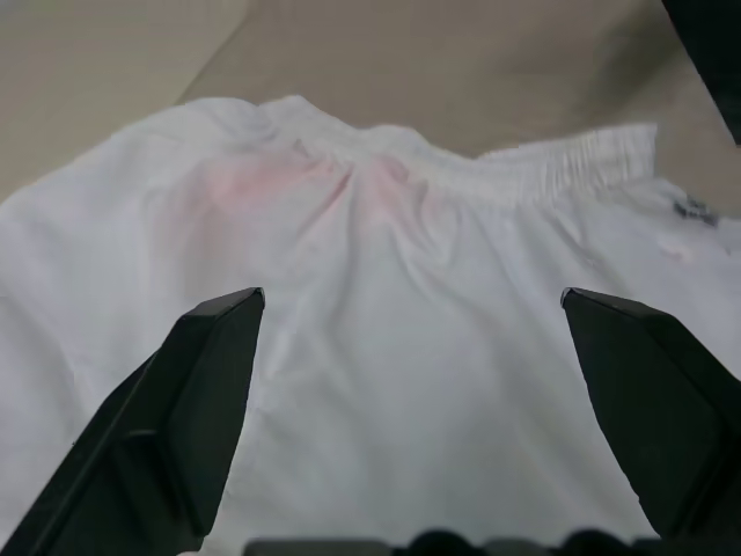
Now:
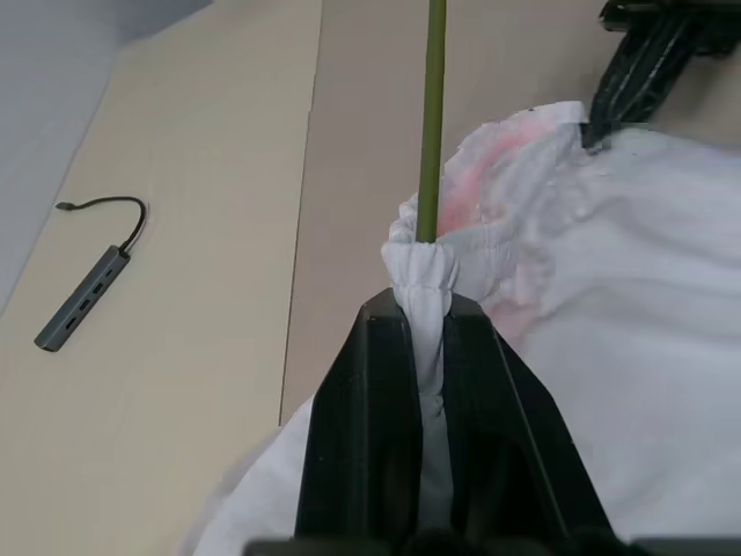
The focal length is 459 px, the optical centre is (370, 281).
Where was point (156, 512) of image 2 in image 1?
out of view
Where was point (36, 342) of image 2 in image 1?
out of view
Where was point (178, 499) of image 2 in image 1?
out of view
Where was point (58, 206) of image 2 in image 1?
out of view
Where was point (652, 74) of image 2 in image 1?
moved
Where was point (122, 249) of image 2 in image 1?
out of view
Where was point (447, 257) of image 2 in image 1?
moved
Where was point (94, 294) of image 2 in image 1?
out of view
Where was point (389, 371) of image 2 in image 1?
on the gripper
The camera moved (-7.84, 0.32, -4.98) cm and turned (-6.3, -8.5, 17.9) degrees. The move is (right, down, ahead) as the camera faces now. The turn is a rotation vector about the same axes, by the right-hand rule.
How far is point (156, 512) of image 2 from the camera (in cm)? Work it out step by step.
Match in image 1: out of view, so can't triangulate
Estimated depth: about 29.2 cm
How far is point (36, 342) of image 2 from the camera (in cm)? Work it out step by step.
Match in image 1: out of view, so can't triangulate
Estimated depth: about 42.9 cm
